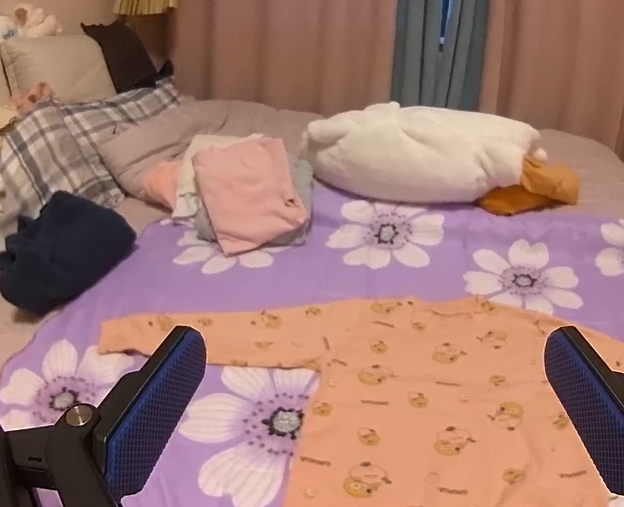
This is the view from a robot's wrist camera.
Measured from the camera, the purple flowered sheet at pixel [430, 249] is 0.794 m away.
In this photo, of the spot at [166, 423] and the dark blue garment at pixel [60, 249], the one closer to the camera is the spot at [166, 423].
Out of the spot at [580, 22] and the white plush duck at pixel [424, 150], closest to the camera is the white plush duck at pixel [424, 150].
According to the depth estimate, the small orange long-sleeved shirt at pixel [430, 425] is 0.433 m from the camera.
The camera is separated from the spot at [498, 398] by 0.455 m.
